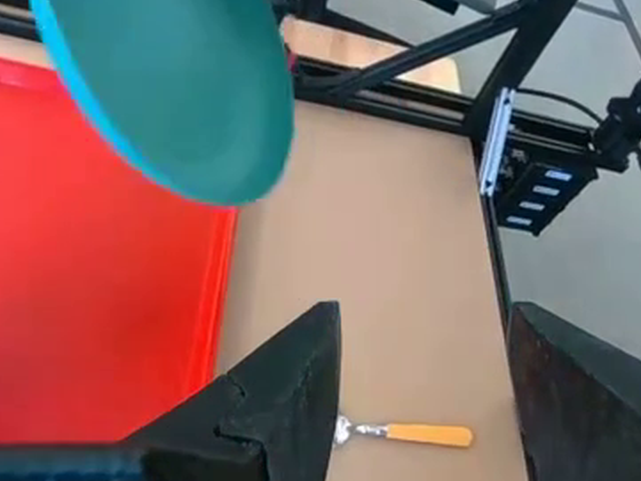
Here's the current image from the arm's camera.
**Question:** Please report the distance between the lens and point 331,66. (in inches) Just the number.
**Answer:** 34.2

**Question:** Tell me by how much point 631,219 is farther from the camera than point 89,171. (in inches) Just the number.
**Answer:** 67.5

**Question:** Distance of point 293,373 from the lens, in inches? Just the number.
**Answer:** 3.0

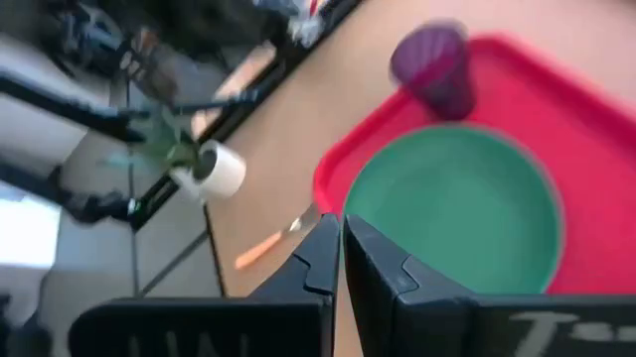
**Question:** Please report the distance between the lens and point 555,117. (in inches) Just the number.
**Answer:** 14.9

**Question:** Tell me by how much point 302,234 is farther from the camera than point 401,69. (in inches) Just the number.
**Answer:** 6.3

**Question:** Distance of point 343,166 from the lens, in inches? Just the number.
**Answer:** 21.0

